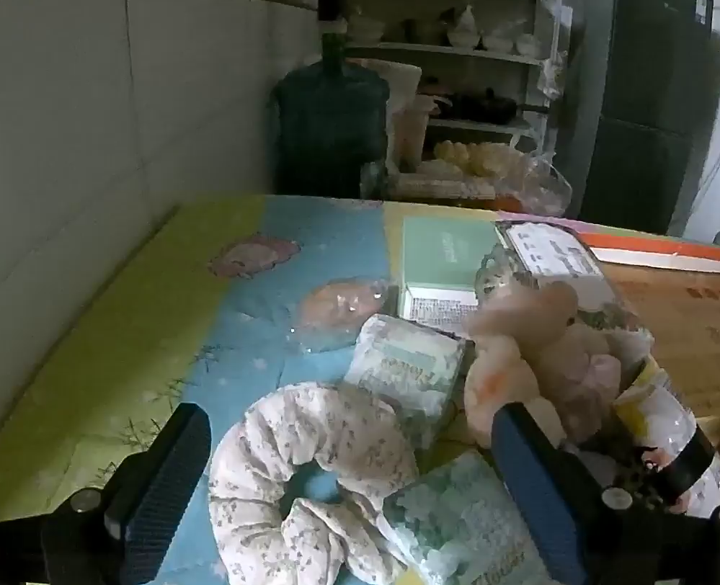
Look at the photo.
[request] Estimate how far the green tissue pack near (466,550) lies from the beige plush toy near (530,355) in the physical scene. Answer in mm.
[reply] 96 millimeters
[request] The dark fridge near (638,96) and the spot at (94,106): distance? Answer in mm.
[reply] 2031 millimeters
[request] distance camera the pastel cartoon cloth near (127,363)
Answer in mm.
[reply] 267 millimeters
